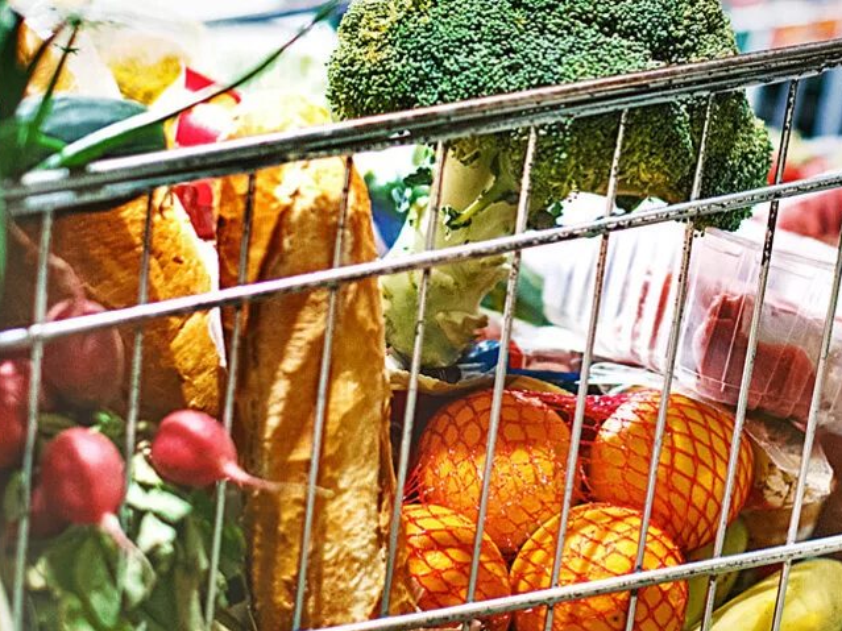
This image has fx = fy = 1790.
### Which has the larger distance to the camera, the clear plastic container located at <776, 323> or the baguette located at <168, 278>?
the clear plastic container

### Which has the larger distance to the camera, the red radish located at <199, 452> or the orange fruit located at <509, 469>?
the orange fruit

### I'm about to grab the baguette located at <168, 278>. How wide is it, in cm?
approx. 6.8 cm

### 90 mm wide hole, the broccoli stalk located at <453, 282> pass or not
yes

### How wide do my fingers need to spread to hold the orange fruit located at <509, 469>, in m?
approx. 0.072 m

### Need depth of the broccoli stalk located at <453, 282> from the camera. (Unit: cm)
approx. 82.0 cm

